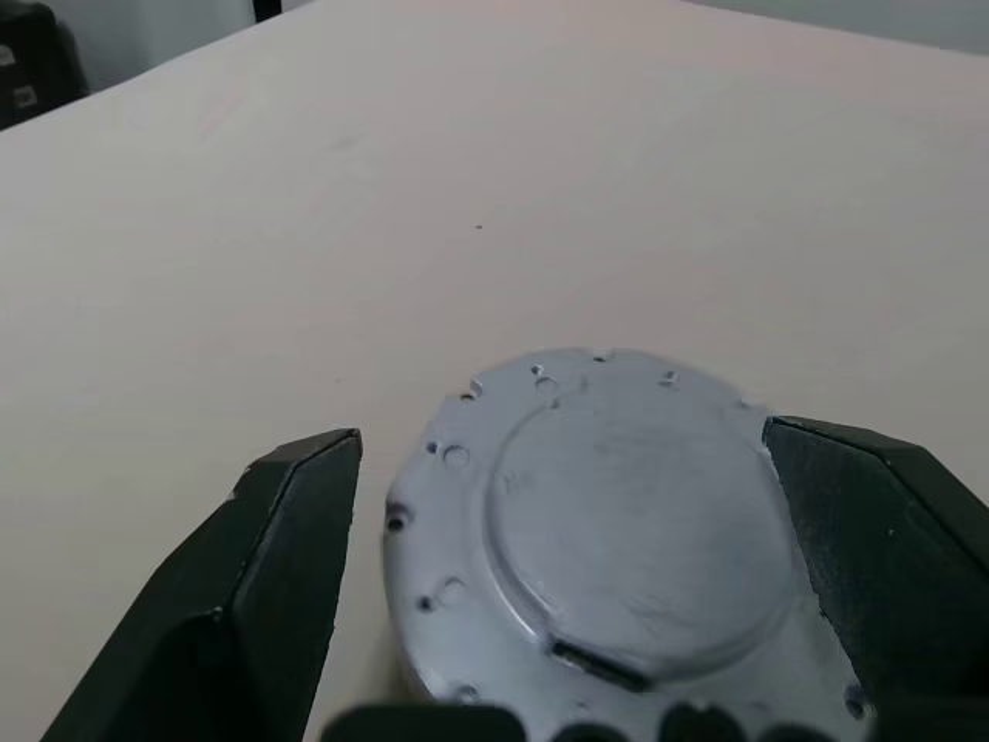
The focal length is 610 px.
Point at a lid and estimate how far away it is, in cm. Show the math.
Position in the image: (634, 534)
Edge pixels: (382, 544), (799, 544)
Span in the image = 799 - 382 = 417 px
True span: about 6.5 cm
Depth = focal length * true span / span in the image = 610 * 6.5 / 417 = 9.5 cm
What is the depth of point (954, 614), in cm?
6.2
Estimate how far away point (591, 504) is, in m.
0.097
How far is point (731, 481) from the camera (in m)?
0.101
